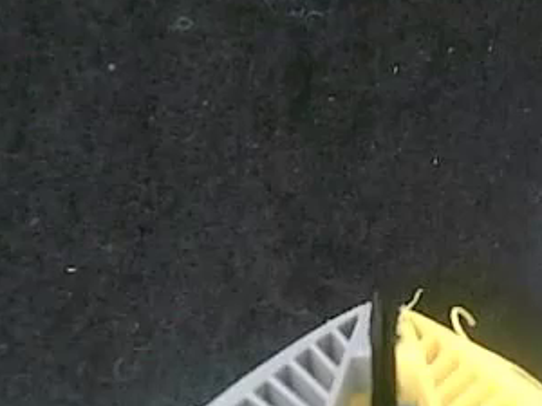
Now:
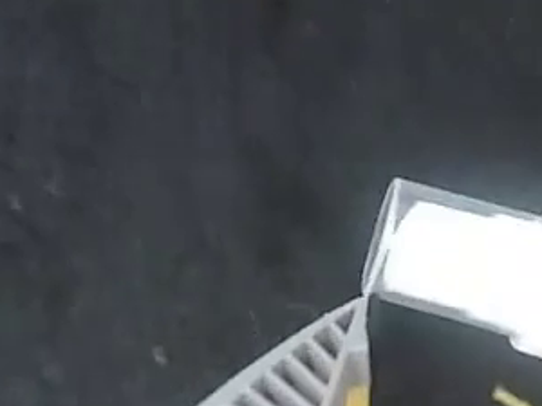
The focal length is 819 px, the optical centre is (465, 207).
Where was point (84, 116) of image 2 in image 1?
[138, 179]
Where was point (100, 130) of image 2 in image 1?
[151, 190]
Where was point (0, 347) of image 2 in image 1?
out of view
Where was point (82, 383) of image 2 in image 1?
out of view
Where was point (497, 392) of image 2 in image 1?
out of view
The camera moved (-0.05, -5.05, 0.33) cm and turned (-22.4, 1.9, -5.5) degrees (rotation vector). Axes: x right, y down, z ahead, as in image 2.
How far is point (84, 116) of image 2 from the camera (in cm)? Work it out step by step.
Same point in image 1: (138, 179)
Lens distortion: small
With the camera's turn undone = (138, 179) rotated by (22.4, -1.9, 5.5) degrees = (90, -205)
Shift in y = -205 - 116 = -321 px
Pixels from centre = -205 - 207 = -412 px
Depth = (focal length * move down - pixels from centre * move ahead) / shift = (819 * (-5.05) - (-412) * 0.33) / (-321) = (-4135.95 - (-135.96)) / (-321) = -3999.99 / (-321) = 12.5 cm
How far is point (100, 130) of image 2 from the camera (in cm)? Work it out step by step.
Same point in image 1: (151, 190)
Lens distortion: small
With the camera's turn undone = (151, 190) rotated by (22.4, -1.9, 5.5) degrees = (106, -190)
Shift in y = -190 - 130 = -320 px
Pixels from centre = -190 - 207 = -397 px
Depth = (focal length * move down - pixels from centre * move ahead) / shift = (819 * (-5.05) - (-397) * 0.33) / (-320) = (-4135.95 - (-131.01)) / (-320) = -4004.94 / (-320) = 12.5 cm
